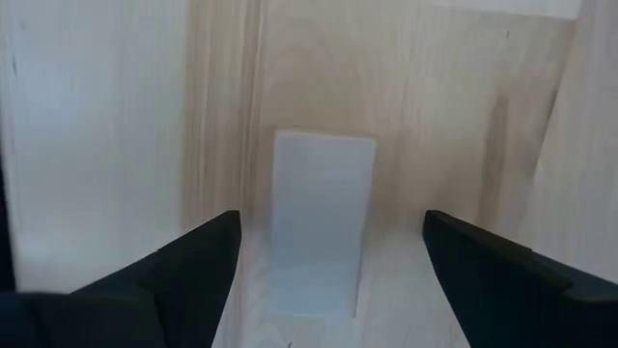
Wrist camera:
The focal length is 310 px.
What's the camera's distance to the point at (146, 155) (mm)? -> It's 104 mm away.
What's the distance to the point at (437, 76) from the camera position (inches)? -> Around 3.8 in.
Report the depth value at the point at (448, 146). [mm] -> Approximately 99 mm.
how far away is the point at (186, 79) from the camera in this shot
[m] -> Looks like 0.099 m.
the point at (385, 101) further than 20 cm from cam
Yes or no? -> no
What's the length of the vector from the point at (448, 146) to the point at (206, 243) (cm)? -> That's roughly 7.8 cm.
